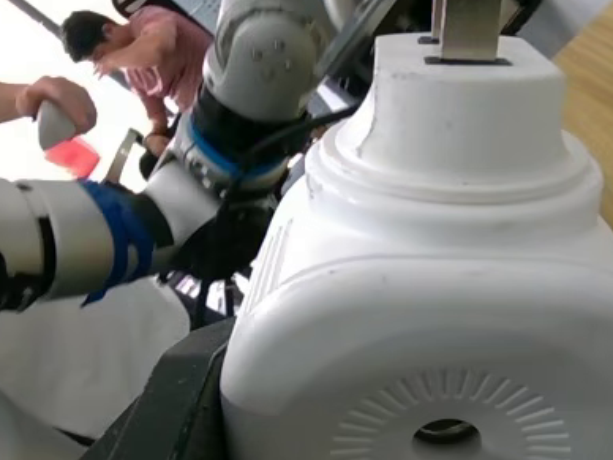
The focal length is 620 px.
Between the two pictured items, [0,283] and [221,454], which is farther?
[0,283]

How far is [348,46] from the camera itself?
8.01 inches

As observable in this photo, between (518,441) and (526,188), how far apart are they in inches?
1.22

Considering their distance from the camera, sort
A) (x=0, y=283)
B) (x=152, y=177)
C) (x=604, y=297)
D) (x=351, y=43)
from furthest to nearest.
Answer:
(x=152, y=177) > (x=0, y=283) > (x=351, y=43) > (x=604, y=297)

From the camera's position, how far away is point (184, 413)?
0.07 metres

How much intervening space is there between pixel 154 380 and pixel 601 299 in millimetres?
53

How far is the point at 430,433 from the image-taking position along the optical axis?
0.256 feet

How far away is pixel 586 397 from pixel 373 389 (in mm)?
24

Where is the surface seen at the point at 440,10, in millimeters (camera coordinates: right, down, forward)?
(16, -27, 75)

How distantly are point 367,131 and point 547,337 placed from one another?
0.03 m

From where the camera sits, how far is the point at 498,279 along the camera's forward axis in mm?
63

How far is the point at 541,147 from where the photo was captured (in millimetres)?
68

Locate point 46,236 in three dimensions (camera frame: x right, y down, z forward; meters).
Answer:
(-0.130, 0.004, 0.330)

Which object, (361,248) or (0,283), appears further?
(0,283)

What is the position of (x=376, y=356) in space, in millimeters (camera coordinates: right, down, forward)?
(8, 14, 66)

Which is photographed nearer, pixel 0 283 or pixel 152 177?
pixel 0 283

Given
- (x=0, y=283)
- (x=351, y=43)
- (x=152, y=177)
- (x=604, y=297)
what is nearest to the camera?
(x=604, y=297)

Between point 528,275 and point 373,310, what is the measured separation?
1.7cm

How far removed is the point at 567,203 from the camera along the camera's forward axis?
6.8 cm

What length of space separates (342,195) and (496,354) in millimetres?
25

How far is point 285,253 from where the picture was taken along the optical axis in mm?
77

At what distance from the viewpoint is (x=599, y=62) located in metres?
0.59

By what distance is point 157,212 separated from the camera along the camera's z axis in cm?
37.6
